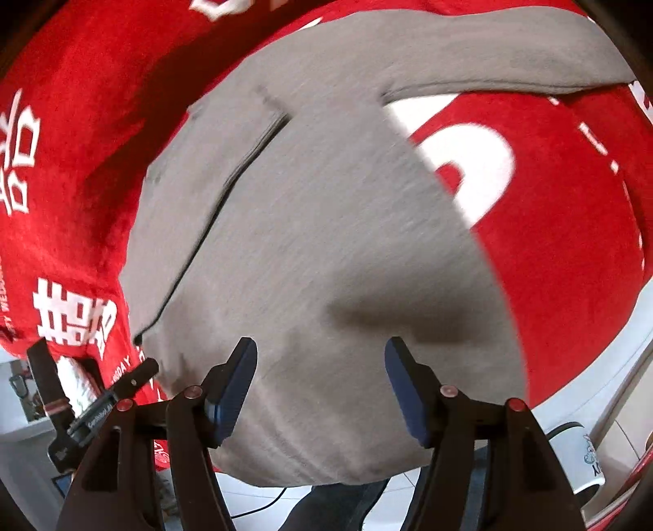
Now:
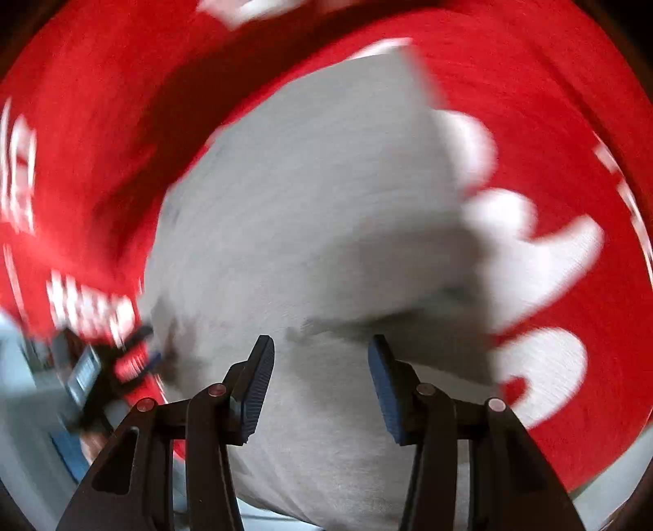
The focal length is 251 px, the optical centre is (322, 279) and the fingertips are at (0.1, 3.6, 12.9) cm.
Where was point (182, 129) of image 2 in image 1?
[166, 104]
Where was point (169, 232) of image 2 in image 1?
[151, 197]
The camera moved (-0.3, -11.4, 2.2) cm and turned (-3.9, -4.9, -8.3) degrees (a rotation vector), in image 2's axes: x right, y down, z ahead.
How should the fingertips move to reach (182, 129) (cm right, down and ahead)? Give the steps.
In image 1: (166, 104)
Lens distortion: too large to triangulate
Estimated depth: about 20.1 cm
Right of the camera: about -14.9 cm
Down from the camera: about -16.0 cm
From the fingertips = (right, down, depth) - fingertips = (-14.9, -16.0, 20.1) - (0.1, 3.6, 12.9) = (-15.0, -19.6, 7.2) cm
Would the fingertips close on that exact spot? no
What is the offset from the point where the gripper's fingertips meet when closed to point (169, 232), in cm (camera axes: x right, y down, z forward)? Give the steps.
In image 1: (151, 197)
Lens distortion: too large to triangulate
Estimated depth: about 27.5 cm
Right of the camera: about -19.6 cm
Down from the camera: about -6.1 cm
From the fingertips = (right, down, depth) - fingertips = (-19.6, -6.1, 27.5) - (0.1, 3.6, 12.9) = (-19.7, -9.7, 14.6) cm
Would the fingertips close on that exact spot? no
